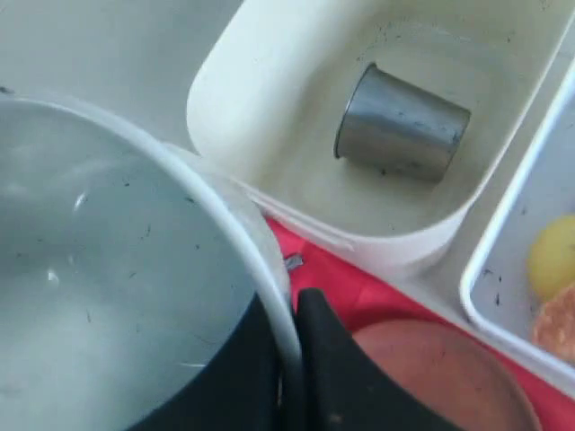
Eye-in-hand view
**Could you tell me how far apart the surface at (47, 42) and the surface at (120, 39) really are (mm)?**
110

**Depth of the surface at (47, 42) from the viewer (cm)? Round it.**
56

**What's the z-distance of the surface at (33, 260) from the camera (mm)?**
150

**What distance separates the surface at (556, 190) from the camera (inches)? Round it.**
13

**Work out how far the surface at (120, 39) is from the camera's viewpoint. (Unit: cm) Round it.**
52

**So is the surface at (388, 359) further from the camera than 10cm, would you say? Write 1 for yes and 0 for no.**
1

